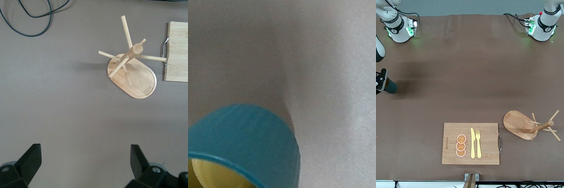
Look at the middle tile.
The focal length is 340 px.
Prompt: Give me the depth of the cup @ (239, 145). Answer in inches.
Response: Roughly 6.0 in.

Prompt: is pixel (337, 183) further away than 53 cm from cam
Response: No.

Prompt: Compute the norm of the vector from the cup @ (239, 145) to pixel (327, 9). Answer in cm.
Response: Roughly 12.0 cm.

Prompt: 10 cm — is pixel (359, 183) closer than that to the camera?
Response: No.

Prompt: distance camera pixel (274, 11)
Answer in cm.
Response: Roughly 23.1 cm.

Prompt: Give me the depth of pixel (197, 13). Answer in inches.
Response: Roughly 9.3 in.

